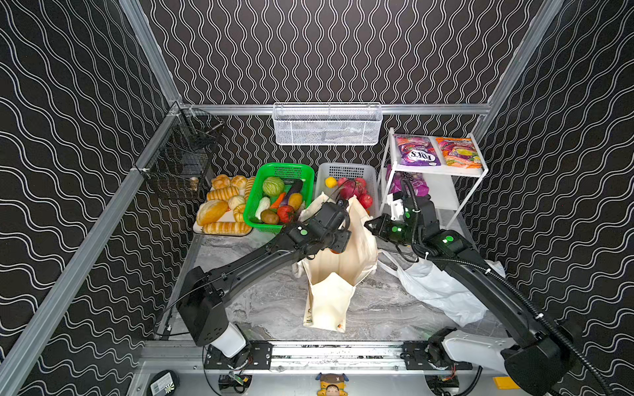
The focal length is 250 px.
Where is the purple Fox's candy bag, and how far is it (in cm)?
(413, 150), 80.6 cm
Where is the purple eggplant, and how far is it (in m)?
(296, 183), 1.175 m
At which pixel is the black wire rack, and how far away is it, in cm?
(180, 168), 94.0 cm
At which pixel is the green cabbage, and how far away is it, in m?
(272, 186), 1.101 m
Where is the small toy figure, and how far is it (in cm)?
(332, 384), 69.3 cm
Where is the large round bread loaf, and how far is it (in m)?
(208, 211), 1.040 m
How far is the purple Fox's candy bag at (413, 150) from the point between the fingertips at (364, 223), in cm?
29.4
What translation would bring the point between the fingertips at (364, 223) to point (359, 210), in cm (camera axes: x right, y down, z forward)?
-1.0, -4.2, 2.7
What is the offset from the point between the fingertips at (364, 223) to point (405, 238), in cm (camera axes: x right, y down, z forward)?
7.7, 2.9, -14.1
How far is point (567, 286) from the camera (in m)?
0.645
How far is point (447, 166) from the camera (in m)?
0.806
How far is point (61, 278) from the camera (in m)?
0.511
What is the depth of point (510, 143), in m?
0.861
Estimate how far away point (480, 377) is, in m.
0.709
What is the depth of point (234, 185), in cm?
117.6
